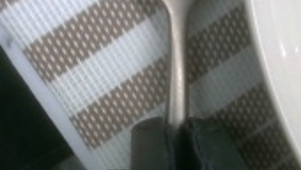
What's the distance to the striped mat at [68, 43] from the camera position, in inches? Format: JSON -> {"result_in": 4.1}
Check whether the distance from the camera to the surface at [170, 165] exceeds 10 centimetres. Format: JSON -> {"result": false}
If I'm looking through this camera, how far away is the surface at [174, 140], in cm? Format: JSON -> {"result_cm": 8.9}
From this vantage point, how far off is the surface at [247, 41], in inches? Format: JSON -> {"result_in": 4.5}
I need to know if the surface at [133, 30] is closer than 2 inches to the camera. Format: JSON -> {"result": false}
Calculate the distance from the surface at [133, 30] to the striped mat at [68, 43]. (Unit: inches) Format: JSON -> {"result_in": 0.7}
